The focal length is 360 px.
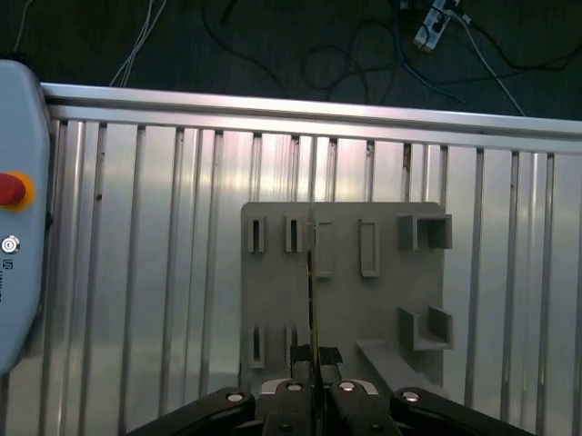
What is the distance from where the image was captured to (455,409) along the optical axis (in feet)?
0.324

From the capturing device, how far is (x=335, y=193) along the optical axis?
37.5cm

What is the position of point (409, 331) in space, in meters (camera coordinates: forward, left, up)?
(0.341, -0.114, -0.102)

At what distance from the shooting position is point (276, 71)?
120.8 centimetres

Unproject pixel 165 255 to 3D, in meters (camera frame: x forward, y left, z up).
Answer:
(0.367, 0.127, -0.033)

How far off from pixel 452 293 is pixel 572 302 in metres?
0.133

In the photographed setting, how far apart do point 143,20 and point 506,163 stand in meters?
1.260

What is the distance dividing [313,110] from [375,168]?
89 millimetres

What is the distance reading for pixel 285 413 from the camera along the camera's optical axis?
0.095m

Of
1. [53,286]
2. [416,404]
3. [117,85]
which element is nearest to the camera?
[416,404]

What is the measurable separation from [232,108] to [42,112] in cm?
17.8

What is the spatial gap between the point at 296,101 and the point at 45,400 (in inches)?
15.66

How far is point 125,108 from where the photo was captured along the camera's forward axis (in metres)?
0.371

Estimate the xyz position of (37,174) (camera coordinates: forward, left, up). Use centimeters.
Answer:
(32.9, 23.3, 4.5)

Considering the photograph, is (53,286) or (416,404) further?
(53,286)

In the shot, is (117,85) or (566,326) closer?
(566,326)

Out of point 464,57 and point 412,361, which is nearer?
point 412,361

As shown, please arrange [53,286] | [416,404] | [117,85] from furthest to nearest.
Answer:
1. [117,85]
2. [53,286]
3. [416,404]

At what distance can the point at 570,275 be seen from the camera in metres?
0.383

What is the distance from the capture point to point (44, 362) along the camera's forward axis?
1.179ft

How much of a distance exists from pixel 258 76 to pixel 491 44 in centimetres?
82.9

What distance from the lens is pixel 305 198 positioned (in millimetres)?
374

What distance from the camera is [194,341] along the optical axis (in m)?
0.366
